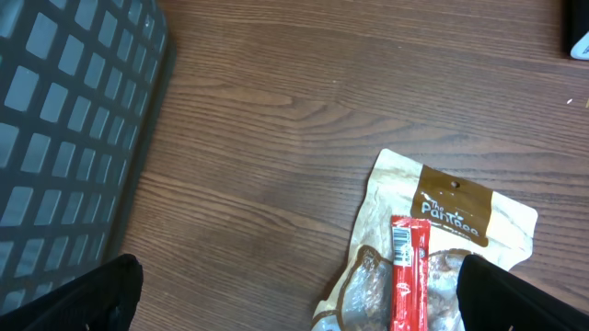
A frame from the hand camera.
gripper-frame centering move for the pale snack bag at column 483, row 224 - right 17.1 cm, down 9.3 cm
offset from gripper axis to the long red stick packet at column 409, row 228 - right 10.2 cm, down 9.3 cm
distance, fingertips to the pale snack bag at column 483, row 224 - 24.4 cm
